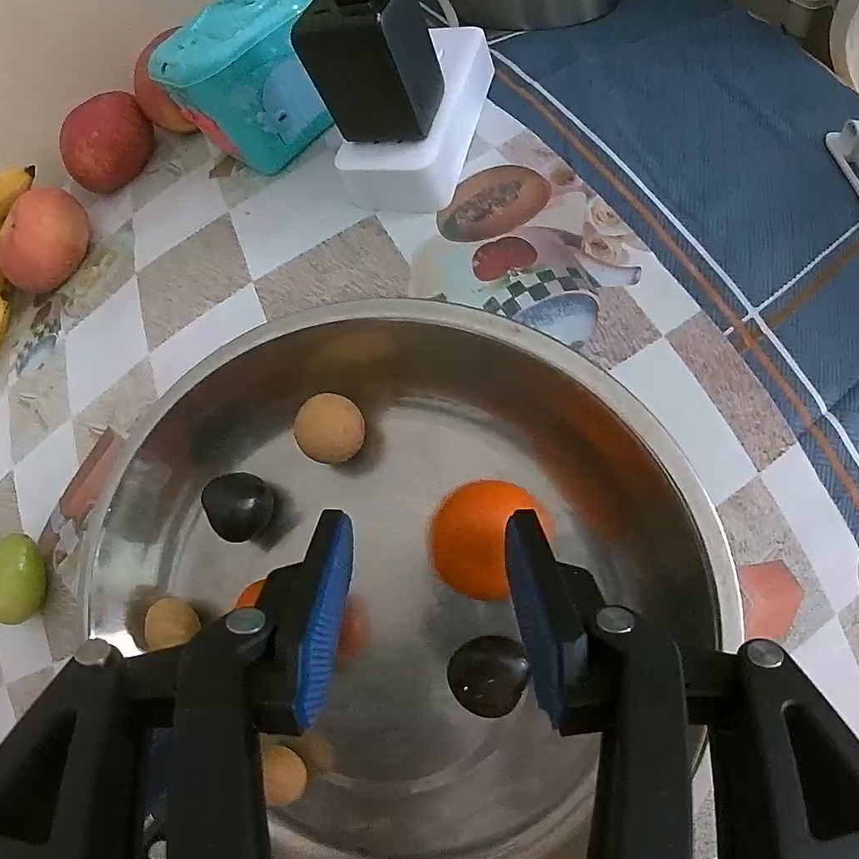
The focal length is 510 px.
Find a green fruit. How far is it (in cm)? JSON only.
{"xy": [15, 568], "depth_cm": 18.8}
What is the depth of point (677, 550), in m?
0.129
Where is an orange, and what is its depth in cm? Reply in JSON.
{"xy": [466, 537], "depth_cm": 14.2}
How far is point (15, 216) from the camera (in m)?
0.245
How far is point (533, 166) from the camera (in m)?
0.217
